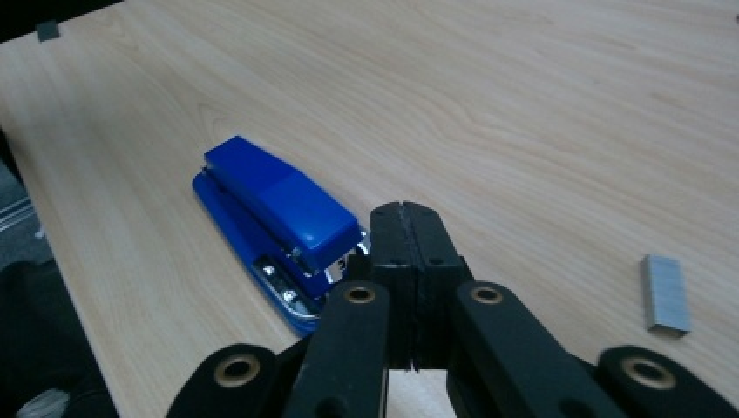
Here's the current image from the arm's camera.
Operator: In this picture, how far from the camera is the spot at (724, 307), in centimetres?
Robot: About 16.4 cm
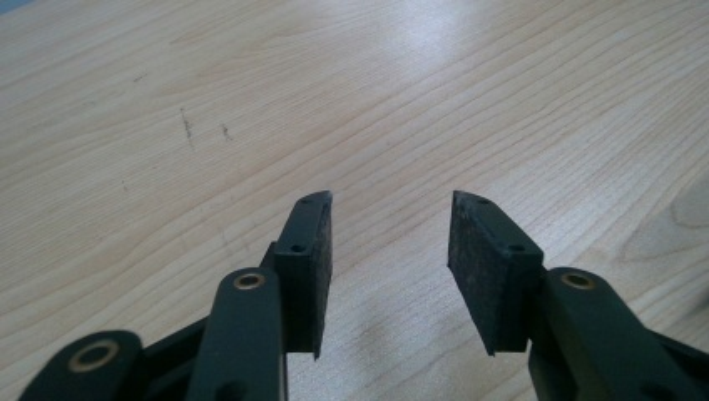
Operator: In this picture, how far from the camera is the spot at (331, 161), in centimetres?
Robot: About 18.8 cm
